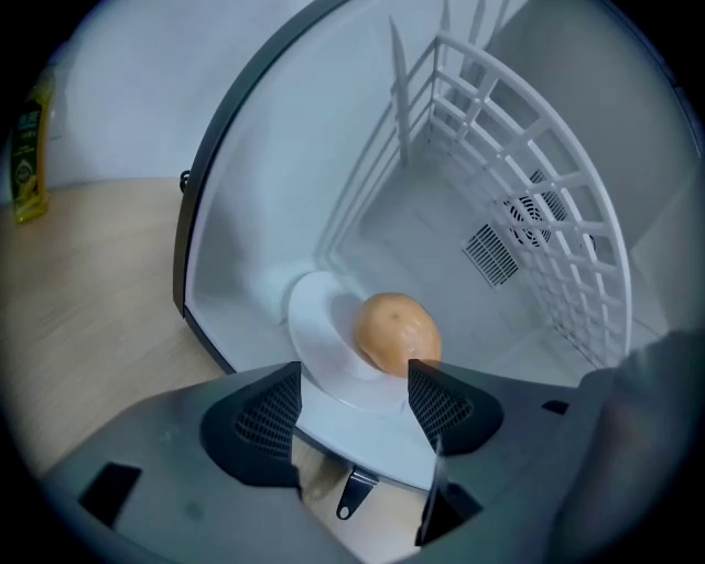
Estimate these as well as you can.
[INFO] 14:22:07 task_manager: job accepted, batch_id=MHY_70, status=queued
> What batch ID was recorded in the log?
The batch ID recorded is MHY_70.
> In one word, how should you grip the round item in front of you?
Gently
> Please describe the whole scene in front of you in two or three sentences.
I'm looking into a white container with a plastic grid rack on one side and vent slots in its inner wall. A round orange-brown item sits with a white plate inside, between the two jaws of my gripper. Outside the container there is a light wooden surface with a yellow bottle at the left.
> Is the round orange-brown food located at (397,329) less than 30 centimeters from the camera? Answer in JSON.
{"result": true}
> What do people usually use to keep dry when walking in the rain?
An umbrella or a raincoat
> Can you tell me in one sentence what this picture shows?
My gripper is reaching towards a round orange-brown item on a white plate inside a white container with a grid-like rack.
